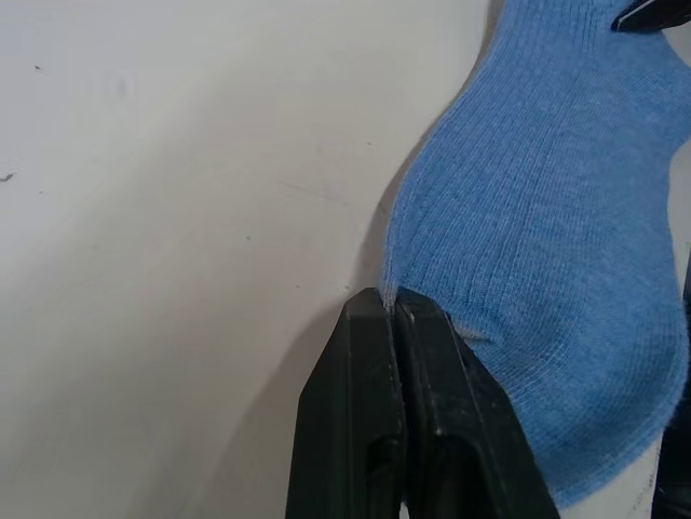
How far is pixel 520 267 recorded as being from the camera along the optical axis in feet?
0.35

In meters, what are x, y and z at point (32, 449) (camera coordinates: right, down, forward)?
(-0.053, 0.032, 0.072)

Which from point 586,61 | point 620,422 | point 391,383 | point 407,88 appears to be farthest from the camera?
point 586,61

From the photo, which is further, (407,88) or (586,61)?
(586,61)

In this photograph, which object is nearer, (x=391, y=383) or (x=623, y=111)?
(x=391, y=383)

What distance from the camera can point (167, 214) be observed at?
93mm

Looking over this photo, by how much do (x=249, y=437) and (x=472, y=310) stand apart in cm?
5.6

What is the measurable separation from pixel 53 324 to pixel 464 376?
7.5 centimetres

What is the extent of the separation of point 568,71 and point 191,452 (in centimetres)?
16.2

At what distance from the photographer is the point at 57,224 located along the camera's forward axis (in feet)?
0.28

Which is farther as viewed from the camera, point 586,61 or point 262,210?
point 586,61

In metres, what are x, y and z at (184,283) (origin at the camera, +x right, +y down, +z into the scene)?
(-0.034, 0.005, 0.089)

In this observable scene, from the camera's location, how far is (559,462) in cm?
8.9

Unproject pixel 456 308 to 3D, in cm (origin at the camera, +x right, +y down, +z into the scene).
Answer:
(2.6, 1.2, 9.9)

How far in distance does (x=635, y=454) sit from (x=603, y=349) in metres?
0.02

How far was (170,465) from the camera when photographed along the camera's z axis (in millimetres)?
77

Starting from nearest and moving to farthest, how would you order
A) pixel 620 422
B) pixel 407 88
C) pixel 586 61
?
pixel 620 422, pixel 407 88, pixel 586 61

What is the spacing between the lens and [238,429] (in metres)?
0.08

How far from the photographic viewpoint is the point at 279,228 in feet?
0.33

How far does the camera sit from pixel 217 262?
93 millimetres

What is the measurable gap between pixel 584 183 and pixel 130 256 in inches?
4.86

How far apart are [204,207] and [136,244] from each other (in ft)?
0.05

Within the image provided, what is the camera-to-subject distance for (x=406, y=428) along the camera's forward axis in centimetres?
6.4
